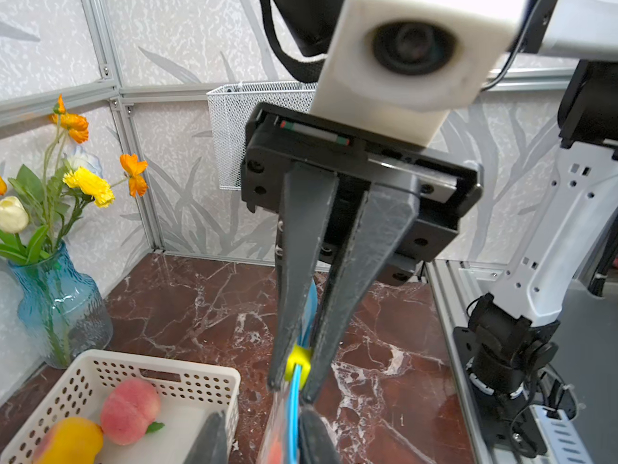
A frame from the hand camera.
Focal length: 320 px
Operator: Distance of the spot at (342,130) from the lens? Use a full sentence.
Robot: From the lens, the spot at (342,130) is about 13.9 cm away.
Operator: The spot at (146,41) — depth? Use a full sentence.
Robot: In camera coordinates, the spot at (146,41) has a depth of 66.4 cm.
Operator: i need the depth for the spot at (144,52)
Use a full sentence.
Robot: The camera sees the spot at (144,52) at a depth of 67.5 cm.
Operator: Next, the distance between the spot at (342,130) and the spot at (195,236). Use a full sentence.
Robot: Measured point to point, the spot at (342,130) and the spot at (195,236) are 81.4 cm apart.
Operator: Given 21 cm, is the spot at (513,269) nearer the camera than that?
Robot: no
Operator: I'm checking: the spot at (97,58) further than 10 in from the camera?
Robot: yes
